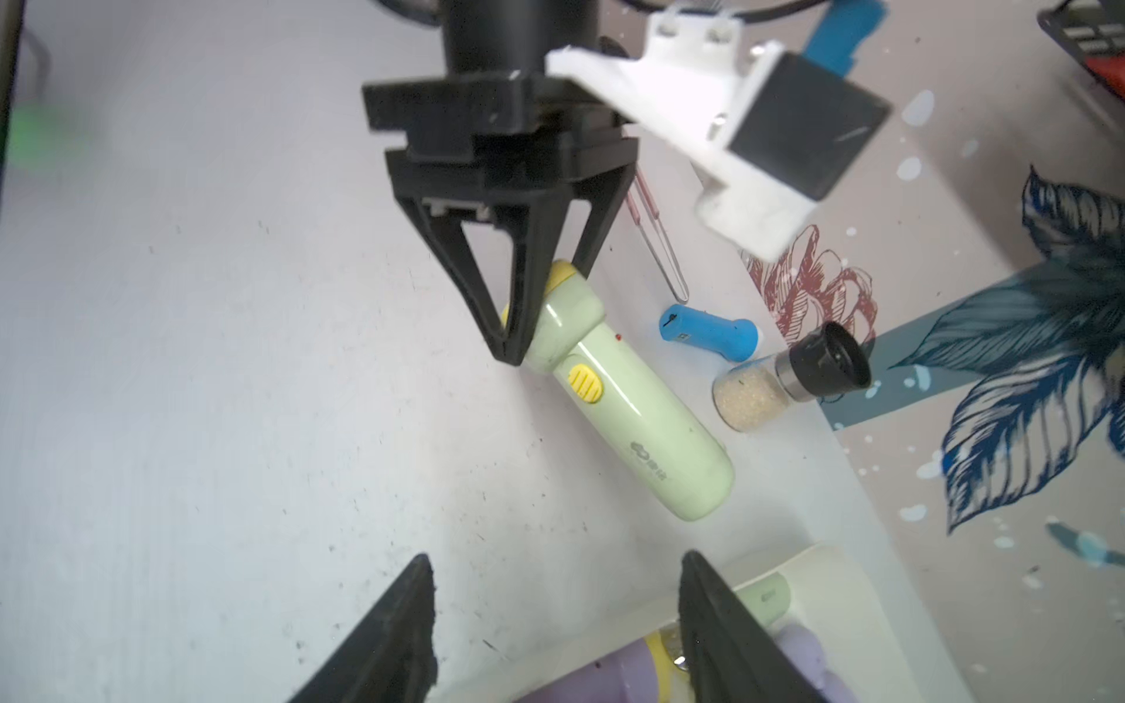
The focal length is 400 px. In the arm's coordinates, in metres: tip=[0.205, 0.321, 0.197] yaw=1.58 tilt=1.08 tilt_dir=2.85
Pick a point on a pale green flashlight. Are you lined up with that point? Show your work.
Pale green flashlight: pixel (640, 420)
Going straight down, the gripper lands at: (408, 588)
Gap right in the image ≈ 0.053 m
Gap up in the image ≈ 0.057 m
Image right, in the arm's axes = (cos(yaw), sin(yaw)) = (cos(1.58), sin(1.58)) = (-0.009, 1.000)
Image up, in the arm's axes = (-sin(yaw), cos(yaw)) = (-1.000, -0.009)
Move = gap right * image right + gap up * image up = 0.053 * (-0.009, 1.000) + 0.057 * (-1.000, -0.009) = (-0.057, 0.052) m
Target = tip + move = (0.205, 0.321) + (-0.057, 0.052) = (0.148, 0.373) m
Length of the move = sqrt((-0.057)^2 + 0.052^2) = 0.077 m
Lined up (within 0.02 m)? 0.077 >= 0.02, so no
